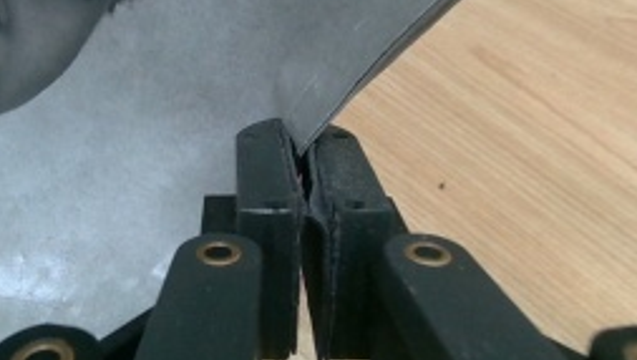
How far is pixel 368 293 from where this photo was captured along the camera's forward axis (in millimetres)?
82

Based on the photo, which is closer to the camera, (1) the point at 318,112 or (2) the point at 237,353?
(2) the point at 237,353

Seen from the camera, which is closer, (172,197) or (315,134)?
(315,134)

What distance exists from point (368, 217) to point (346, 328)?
0.057 feet

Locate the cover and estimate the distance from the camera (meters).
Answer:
(28, 18), 0.133 meters

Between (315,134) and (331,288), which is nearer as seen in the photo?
(331,288)

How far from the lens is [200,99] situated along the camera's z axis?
13.6 centimetres

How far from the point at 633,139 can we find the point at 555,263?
61mm

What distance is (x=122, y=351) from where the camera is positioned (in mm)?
63

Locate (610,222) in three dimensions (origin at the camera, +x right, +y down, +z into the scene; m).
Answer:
(0.090, 0.013, 0.185)

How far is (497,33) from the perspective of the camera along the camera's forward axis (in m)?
0.22

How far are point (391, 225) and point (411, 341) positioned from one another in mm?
19

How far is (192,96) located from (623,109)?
0.16m

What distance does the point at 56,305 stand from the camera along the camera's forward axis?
14.4 cm

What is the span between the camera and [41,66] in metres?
0.15

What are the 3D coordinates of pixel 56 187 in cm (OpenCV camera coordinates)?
(-7.7, 0.3, 15.4)

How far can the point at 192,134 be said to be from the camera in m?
0.14

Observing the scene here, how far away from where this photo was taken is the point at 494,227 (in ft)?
0.58
